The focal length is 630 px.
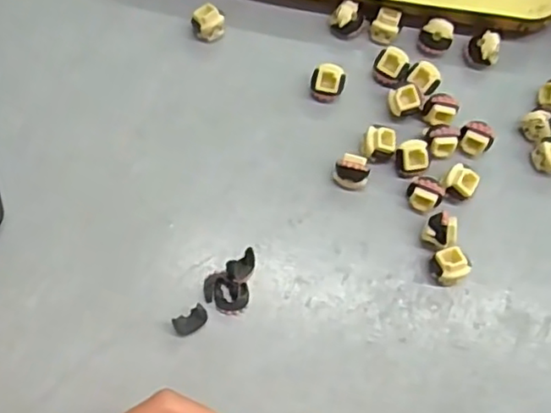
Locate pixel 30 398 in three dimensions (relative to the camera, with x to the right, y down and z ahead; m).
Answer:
(-0.106, 0.083, 0.268)

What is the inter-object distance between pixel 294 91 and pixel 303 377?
14.0cm

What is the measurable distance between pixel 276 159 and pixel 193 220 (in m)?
0.050

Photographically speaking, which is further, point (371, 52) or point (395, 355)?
point (371, 52)

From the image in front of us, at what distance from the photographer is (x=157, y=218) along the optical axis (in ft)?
0.971

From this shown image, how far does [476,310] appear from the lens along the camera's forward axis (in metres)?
0.290

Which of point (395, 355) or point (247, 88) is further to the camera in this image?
point (247, 88)

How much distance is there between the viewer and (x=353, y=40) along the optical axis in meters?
0.327

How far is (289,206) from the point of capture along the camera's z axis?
0.985ft

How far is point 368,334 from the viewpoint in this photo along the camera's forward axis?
0.285 metres

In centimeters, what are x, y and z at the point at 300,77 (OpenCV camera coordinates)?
(1.3, -6.6, 32.1)

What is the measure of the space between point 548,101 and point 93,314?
239 mm

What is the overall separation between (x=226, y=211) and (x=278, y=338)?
64 mm

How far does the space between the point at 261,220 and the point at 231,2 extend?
0.119 metres

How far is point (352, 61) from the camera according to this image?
324 millimetres

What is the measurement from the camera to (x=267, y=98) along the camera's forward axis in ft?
1.039

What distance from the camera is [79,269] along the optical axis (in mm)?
289

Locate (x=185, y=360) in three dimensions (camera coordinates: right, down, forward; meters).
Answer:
(-0.040, 0.068, 0.277)

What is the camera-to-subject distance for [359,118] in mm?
315

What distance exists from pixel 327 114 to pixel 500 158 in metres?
0.087
